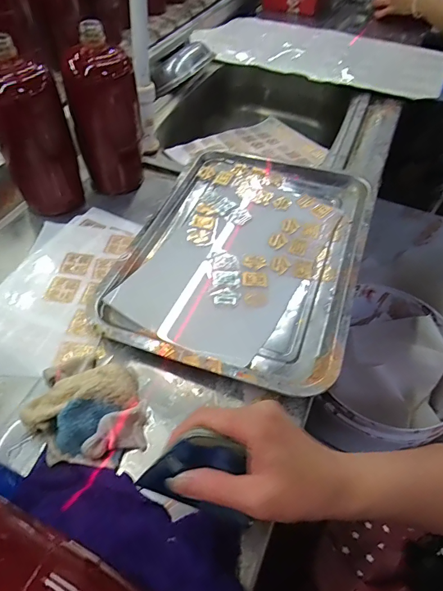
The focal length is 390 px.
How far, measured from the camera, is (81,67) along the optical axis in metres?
0.443

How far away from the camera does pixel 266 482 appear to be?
0.234m

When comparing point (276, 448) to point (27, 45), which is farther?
point (27, 45)

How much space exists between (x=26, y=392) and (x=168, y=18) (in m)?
0.899

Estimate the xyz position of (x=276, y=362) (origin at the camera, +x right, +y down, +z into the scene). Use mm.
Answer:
(53, 64, 377)

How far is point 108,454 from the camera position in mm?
316

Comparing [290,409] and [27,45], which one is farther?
[27,45]

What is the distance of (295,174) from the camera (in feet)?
1.877

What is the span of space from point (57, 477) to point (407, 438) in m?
0.598

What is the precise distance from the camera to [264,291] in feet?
1.422

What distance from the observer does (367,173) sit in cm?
58.4

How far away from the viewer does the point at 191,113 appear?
868 millimetres

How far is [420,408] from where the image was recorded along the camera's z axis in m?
0.800

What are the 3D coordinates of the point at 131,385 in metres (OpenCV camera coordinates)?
(-0.079, 0.079, 0.342)

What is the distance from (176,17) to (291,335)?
861mm

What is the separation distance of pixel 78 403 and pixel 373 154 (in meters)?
0.562

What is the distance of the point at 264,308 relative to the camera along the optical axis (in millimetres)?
421

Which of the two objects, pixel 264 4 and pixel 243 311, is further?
pixel 264 4

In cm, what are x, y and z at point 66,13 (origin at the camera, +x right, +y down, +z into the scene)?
(-25.9, -46.8, 65.6)

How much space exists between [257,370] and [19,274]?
28.7cm

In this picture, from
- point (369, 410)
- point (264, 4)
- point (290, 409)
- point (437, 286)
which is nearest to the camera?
point (290, 409)

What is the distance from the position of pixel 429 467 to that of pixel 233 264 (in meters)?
0.270

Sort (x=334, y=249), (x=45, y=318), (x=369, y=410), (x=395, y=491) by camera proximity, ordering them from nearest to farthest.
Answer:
(x=395, y=491) < (x=45, y=318) < (x=334, y=249) < (x=369, y=410)
